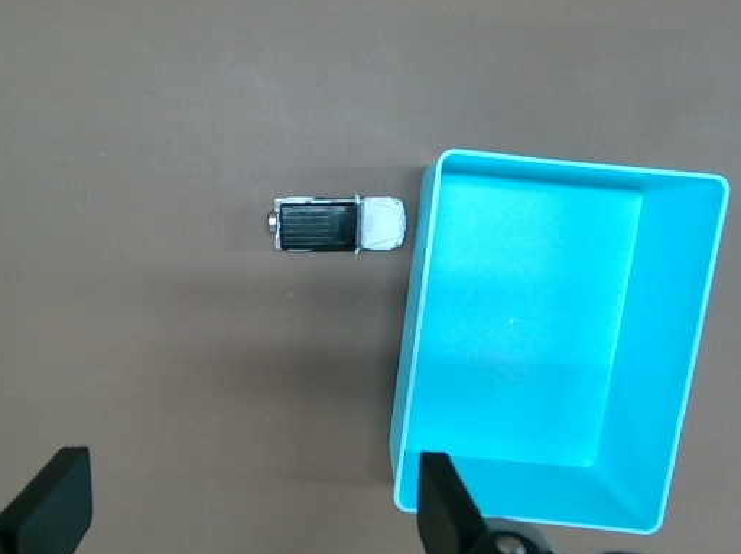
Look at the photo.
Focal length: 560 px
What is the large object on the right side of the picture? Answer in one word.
Bin
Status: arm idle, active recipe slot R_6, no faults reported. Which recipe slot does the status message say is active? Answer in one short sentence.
The active recipe slot is R_6.
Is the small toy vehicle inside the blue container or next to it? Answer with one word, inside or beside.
Beside
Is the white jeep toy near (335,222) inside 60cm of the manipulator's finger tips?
Yes
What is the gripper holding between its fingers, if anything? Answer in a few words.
Nothing, it is empty
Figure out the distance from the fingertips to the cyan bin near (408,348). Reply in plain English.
Approximately 36.1cm.
